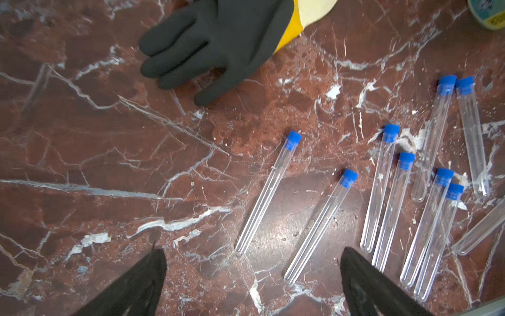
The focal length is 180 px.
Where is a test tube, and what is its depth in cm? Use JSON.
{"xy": [281, 165], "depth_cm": 22.4}
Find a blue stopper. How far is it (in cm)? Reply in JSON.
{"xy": [461, 82], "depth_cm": 23.7}
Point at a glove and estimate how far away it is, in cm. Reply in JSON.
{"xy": [228, 34], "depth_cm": 19.4}
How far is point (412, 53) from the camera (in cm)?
23.6
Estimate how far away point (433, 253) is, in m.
0.252
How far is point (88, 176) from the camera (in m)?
0.203
